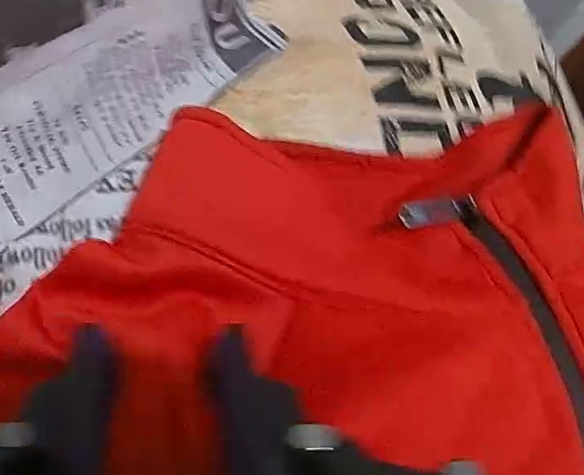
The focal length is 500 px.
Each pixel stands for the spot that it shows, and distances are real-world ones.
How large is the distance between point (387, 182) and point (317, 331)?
0.083 metres

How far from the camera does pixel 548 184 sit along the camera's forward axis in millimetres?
183

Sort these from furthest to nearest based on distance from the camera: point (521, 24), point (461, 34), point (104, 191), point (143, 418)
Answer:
1. point (521, 24)
2. point (461, 34)
3. point (104, 191)
4. point (143, 418)

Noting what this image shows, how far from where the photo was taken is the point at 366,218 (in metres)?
0.165

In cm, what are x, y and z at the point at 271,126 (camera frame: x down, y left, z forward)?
(-4.4, 0.7, 19.5)

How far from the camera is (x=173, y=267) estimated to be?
0.402 ft

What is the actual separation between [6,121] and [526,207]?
18.5 centimetres

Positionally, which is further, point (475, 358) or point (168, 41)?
point (168, 41)

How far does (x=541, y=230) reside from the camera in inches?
6.76

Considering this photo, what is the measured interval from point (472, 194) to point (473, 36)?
0.127 metres

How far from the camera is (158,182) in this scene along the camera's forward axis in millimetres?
143

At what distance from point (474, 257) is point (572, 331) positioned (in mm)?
46

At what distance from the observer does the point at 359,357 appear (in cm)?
12.1

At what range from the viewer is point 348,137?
0.202m

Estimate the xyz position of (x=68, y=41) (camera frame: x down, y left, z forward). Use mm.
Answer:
(-65, 71, 144)

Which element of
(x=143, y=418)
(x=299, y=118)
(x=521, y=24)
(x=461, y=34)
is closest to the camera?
(x=143, y=418)

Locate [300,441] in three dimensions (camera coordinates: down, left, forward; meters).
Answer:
(0.036, -0.003, 0.084)

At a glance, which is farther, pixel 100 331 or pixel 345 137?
pixel 345 137

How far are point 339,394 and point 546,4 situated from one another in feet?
6.502

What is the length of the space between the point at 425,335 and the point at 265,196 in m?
0.062

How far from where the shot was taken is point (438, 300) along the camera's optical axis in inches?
5.67

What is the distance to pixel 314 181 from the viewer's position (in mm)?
169

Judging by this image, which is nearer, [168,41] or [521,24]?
[168,41]
